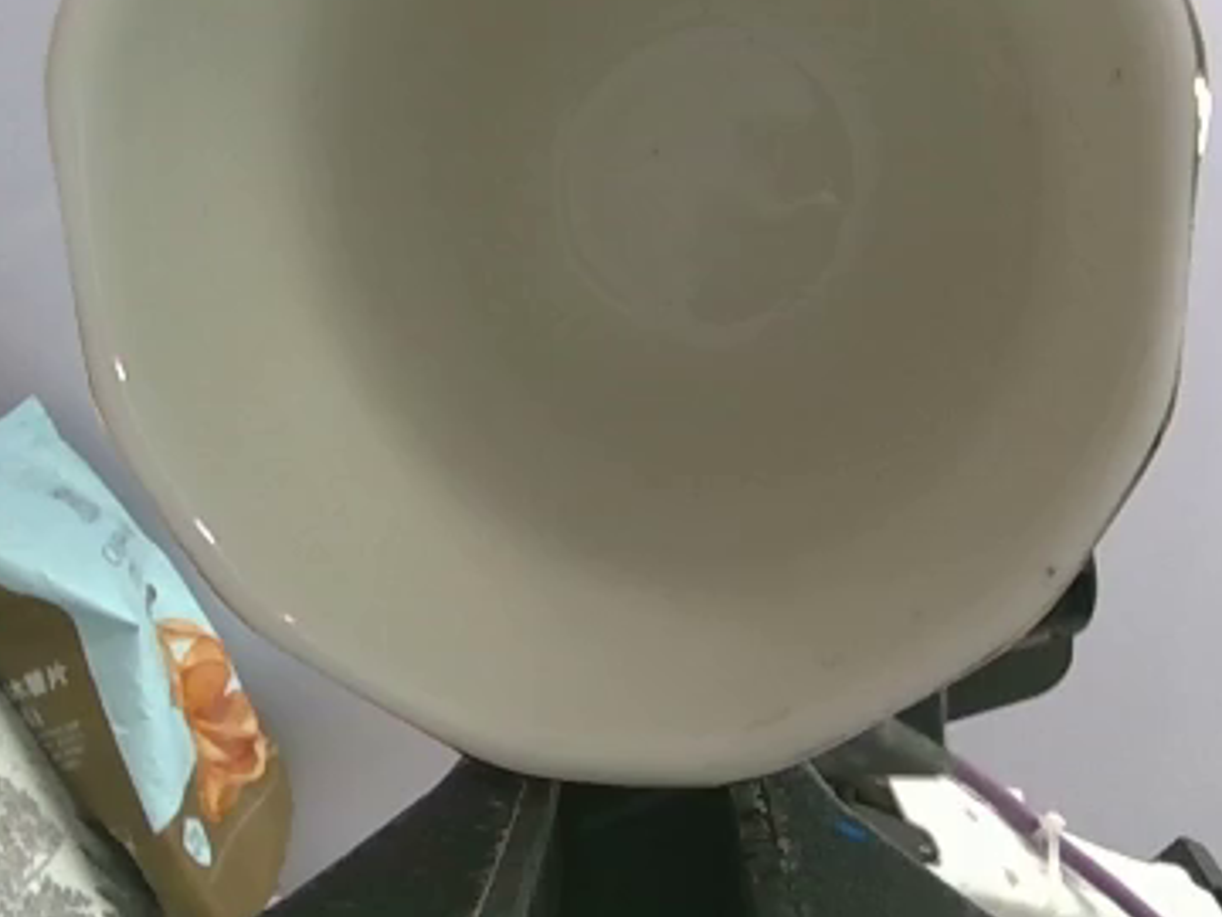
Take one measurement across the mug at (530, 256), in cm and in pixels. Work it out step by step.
Real size ≈ 8.0 cm
Edges: (72, 256), (1186, 256)
Apparent size = 1186 - 72 = 1114 px
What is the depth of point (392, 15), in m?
0.112
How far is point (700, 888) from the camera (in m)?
0.120
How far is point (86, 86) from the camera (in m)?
0.094
